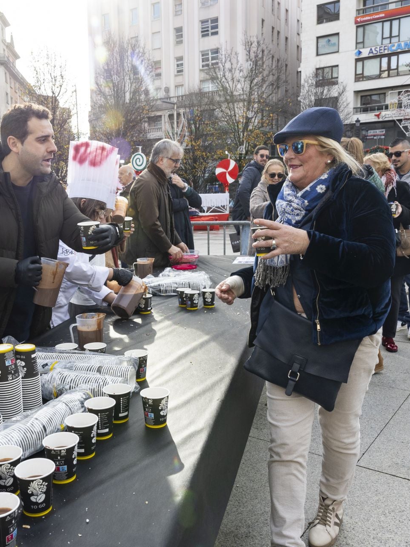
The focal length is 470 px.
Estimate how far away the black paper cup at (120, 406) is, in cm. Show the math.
Edge pixels: (117, 383), (117, 423)
Physical size ≈ 15.0 cm
Size in pixels = 423 − 383 = 40 px
Distance = focal length × physical size / size in pixels = 470 × 15.0 / 40 = 176.2 cm
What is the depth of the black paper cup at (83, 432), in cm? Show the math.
Edge pixels: (81, 412), (81, 459)
Physical size ≈ 15.1 cm
Size in pixels = 459 − 412 = 47 px
Distance = focal length × physical size / size in pixels = 470 × 15.1 / 47 = 151.0 cm
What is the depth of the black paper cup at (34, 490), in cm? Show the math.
Edge pixels: (34, 457), (34, 516)
Physical size ≈ 15.3 cm
Size in pixels = 516 − 457 = 59 px
Distance = focal length × physical size / size in pixels = 470 × 15.3 / 59 = 121.9 cm
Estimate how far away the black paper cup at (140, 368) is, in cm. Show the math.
Edge pixels: (137, 349), (137, 381)
Physical size ≈ 14.7 cm
Size in pixels = 381 − 349 = 32 px
Distance = focal length × physical size / size in pixels = 470 × 14.7 / 32 = 215.9 cm
